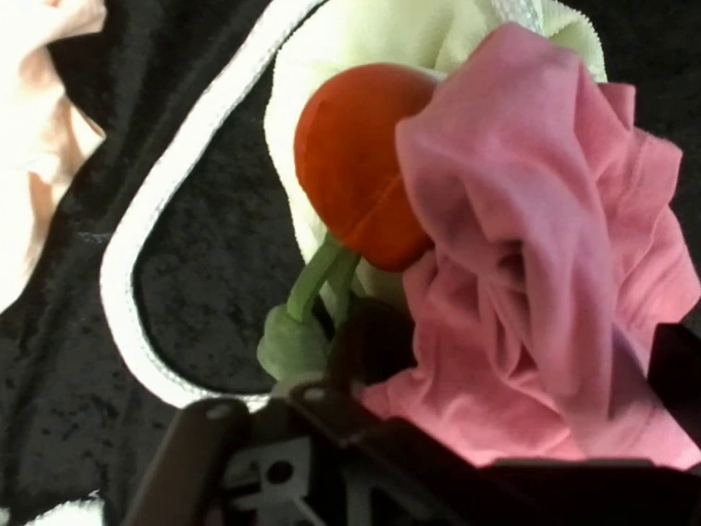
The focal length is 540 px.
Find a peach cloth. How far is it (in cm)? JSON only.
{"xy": [17, 137], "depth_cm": 22.1}
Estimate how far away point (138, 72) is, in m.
0.24
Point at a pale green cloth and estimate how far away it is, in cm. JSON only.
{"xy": [420, 33], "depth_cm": 21.6}
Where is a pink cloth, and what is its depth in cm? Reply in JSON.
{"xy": [550, 280], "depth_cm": 13.7}
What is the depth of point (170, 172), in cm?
25.0
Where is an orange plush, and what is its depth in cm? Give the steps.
Pixel: (378, 93)
Edge pixels: (360, 254), (366, 65)
Span in pixels = sqrt((366 - 360)**2 + (254 - 65)**2) = 189 px
Actual span ~ 6.5 cm
Distance = focal length * actual span / span in pixels = 540 * 6.5 / 189 = 18.6 cm
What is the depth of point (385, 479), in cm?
8.5
